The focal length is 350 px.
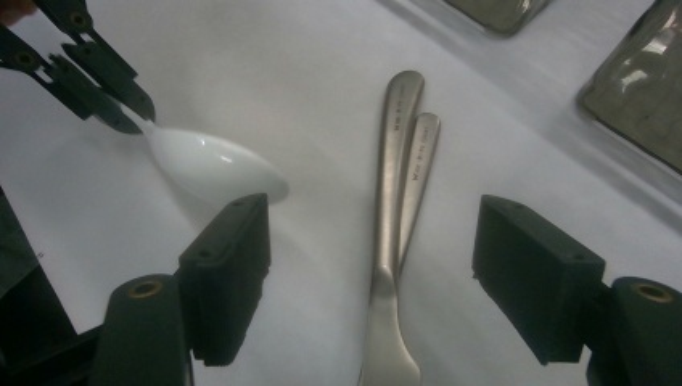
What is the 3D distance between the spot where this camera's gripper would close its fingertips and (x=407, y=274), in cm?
5.0

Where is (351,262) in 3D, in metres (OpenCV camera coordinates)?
(0.005, 0.031, 0.153)

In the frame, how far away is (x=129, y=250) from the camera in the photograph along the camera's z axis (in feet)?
0.538

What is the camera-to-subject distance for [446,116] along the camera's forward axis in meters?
0.174

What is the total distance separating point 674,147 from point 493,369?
0.119 meters

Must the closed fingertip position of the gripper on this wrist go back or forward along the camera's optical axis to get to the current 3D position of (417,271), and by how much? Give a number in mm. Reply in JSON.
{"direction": "forward", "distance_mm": 37}

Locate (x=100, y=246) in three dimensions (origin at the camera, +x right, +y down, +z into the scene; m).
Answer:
(-0.115, 0.026, 0.166)

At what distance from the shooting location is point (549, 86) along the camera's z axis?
0.175 meters

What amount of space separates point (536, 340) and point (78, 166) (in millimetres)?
216

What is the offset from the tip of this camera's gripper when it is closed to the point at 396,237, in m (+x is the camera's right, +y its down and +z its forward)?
(0.015, 0.012, 0.036)

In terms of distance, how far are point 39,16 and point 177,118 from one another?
13.7 centimetres

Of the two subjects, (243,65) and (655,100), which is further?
(243,65)

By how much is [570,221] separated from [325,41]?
154mm

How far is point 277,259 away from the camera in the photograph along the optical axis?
15.6 cm

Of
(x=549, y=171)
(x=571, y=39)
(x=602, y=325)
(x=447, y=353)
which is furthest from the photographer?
(x=571, y=39)

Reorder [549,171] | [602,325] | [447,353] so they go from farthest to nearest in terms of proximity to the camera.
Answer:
[549,171] > [447,353] > [602,325]

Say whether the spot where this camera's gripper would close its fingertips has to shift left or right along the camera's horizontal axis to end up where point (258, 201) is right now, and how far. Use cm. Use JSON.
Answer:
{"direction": "left", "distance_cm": 3.1}

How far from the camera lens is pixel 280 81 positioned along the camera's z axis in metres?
0.191

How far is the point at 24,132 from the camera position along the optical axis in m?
0.195

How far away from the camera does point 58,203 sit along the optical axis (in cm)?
17.7

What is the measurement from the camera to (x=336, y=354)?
140 mm

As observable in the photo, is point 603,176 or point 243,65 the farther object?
point 243,65

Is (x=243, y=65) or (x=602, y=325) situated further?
(x=243, y=65)

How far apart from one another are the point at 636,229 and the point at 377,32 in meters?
0.157

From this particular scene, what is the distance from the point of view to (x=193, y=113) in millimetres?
189

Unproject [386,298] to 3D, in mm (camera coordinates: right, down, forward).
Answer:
(18, 41, 136)

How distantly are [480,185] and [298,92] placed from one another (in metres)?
0.104
